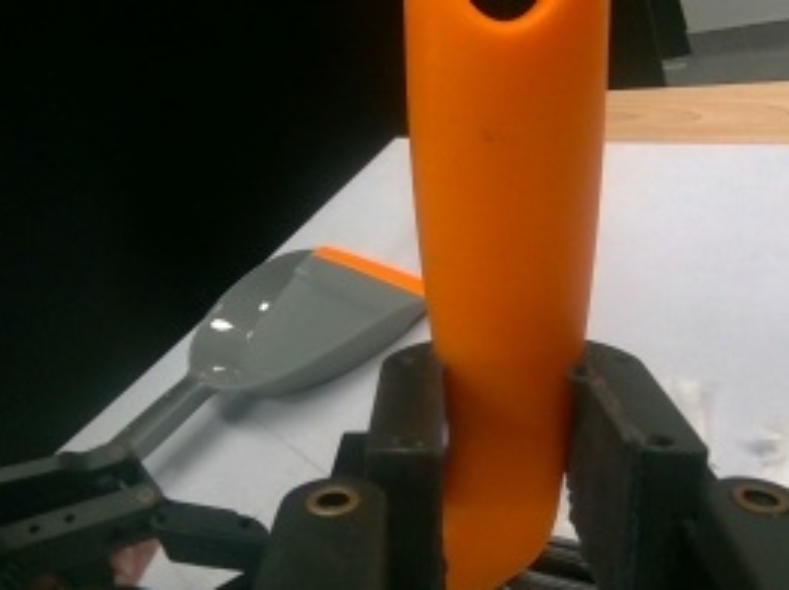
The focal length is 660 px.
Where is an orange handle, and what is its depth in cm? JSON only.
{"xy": [507, 76], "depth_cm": 7.6}
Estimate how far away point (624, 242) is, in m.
0.378
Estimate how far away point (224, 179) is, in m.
0.764
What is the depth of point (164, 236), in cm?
72.5
